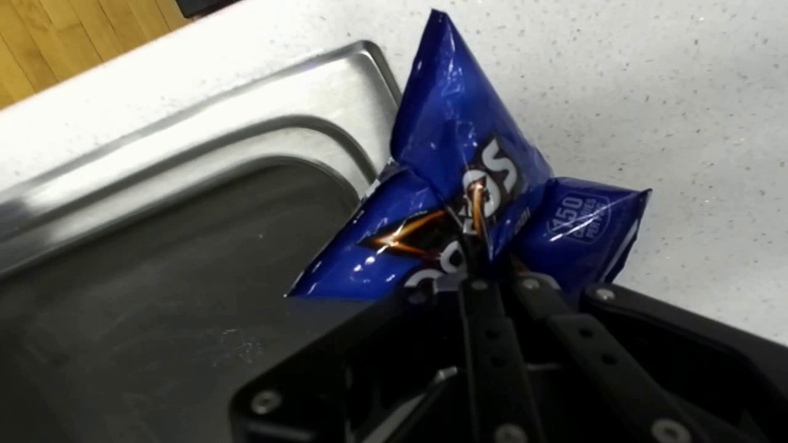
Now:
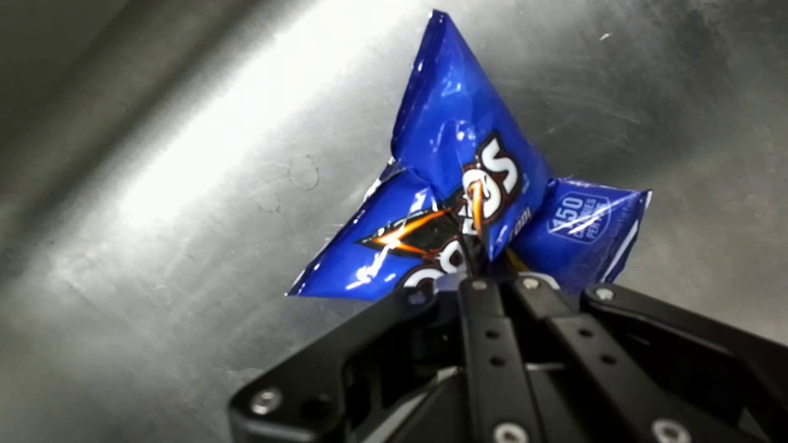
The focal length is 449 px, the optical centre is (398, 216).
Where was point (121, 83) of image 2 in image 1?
[109, 243]
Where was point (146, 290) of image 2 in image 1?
[86, 339]
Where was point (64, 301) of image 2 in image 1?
[34, 338]
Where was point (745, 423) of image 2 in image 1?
on the gripper
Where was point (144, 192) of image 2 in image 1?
[102, 291]
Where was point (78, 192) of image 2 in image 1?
[64, 284]
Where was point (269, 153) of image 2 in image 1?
[179, 288]
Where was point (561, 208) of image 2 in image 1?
moved
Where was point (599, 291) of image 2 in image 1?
on the gripper
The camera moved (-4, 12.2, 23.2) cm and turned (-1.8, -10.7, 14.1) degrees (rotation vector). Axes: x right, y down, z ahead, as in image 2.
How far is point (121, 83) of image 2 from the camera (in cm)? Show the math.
Same point in image 1: (109, 243)
Lens distortion: small
Corrected for the turn = (109, 243) rotated by (1.8, 10.7, -14.1) degrees = (228, 281)
Disparity in y = 281 − 83 = 198 px
Pixels from centre = 281 − 216 = 65 px
Depth = (focal length × move down − pixels from centre × move ahead) / disparity = (449 × 12.2 − 65 × 23.2) / 198 = (5477.8 − 1508) / 198 = 3969.8 / 198 = 20.0 cm
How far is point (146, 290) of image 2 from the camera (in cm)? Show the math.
Same point in image 1: (86, 339)
Lens distortion: small
Corrected for the turn = (86, 339) rotated by (1.8, 10.7, -14.1) degrees = (231, 368)
Disparity in x = 231 − 146 = 85 px
Pixels from centre = 231 − 398 = -167 px
Depth = (focal length × move right − pixels from centre × move ahead) / disparity = (449 × (-4) − (-167) × 23.2) / 85 = (-1796 − (-3874.4)) / 85 = 2078.4 / 85 = 24.5 cm
